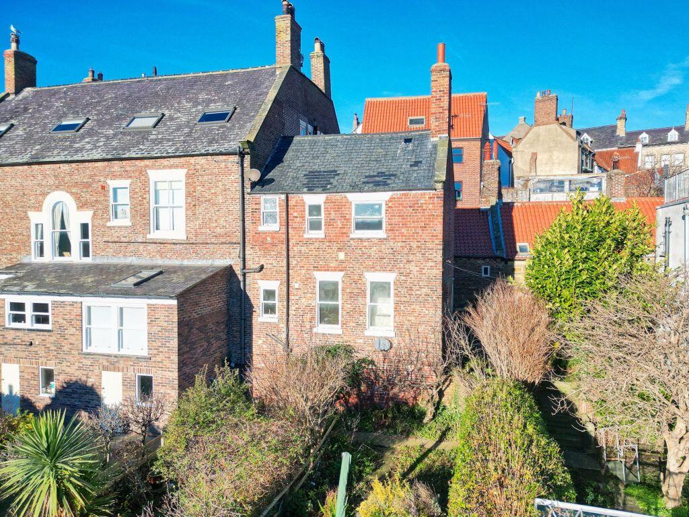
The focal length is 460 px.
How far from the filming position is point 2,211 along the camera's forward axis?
20.1 meters

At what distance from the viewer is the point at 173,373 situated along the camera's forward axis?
48.9 feet

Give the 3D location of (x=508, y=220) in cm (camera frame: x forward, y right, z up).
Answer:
(2656, 951, 221)

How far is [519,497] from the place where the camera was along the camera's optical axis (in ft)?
26.5

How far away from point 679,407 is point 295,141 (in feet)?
53.1

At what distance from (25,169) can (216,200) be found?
9.05 m

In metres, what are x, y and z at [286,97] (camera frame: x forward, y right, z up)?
(20.89, -2.62, 7.32)

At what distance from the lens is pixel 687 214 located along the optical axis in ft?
50.5

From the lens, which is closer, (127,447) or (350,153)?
(127,447)

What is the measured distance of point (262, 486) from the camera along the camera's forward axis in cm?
972

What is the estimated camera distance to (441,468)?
1259 centimetres

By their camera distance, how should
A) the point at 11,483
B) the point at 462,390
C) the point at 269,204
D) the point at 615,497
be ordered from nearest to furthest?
the point at 11,483 → the point at 615,497 → the point at 462,390 → the point at 269,204

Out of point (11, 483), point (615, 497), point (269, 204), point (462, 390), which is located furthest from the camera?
point (269, 204)

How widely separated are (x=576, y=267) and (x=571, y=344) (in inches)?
231

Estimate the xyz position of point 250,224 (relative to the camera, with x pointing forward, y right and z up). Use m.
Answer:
(17.88, -3.66, 1.33)

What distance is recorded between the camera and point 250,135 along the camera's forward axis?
17.8 meters

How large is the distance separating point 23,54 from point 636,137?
76510mm

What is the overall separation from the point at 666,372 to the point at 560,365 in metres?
9.57

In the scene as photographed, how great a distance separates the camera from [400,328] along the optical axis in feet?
54.2

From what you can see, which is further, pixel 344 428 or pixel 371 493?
pixel 344 428

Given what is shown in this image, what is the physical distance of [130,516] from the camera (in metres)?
11.0

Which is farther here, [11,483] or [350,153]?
[350,153]

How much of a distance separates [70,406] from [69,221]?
804 cm
